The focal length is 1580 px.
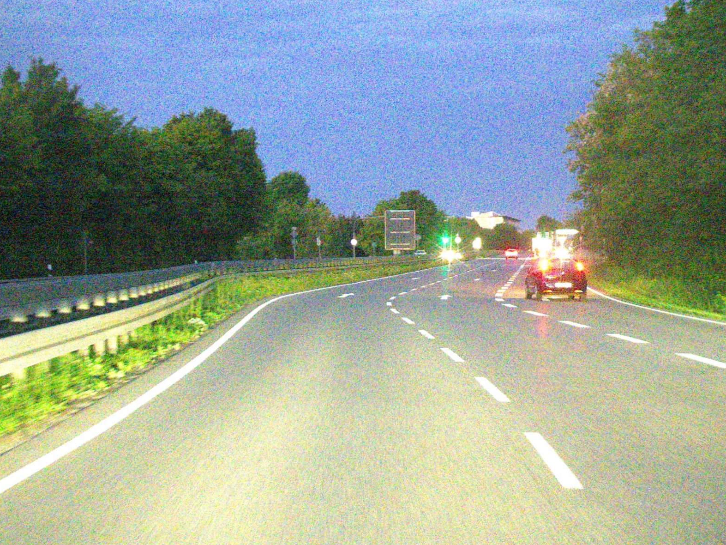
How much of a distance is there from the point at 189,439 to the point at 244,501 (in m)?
3.18

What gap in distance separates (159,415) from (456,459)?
12.0 feet

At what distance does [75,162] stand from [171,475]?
67.1 metres

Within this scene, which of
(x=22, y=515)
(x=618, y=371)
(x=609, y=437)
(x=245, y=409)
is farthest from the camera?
(x=618, y=371)

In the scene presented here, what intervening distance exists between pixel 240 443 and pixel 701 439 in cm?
404

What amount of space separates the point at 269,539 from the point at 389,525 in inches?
32.8

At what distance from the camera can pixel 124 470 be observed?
36.1ft

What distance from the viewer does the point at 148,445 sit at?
12404 millimetres

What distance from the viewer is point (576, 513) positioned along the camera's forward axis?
9630 millimetres

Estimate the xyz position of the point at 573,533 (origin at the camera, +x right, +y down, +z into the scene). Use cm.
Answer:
(119, 146, 894)

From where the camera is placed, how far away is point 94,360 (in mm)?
19612

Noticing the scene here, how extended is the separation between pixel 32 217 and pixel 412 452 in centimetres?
6152

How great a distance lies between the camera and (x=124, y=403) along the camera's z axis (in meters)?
15.7

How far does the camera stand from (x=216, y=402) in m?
15.9

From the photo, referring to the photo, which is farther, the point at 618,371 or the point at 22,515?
the point at 618,371

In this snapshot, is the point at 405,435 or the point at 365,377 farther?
the point at 365,377

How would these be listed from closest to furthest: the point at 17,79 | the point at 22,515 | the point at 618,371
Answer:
the point at 22,515 < the point at 618,371 < the point at 17,79

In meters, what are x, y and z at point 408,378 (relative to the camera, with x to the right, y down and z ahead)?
(0.57, 1.32, 19.81)

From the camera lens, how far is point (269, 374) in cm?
1969

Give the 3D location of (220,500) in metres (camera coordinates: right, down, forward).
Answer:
(-0.88, 1.40, 9.81)

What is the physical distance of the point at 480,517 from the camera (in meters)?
9.35

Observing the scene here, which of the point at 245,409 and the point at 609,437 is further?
the point at 245,409

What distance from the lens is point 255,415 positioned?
14849mm
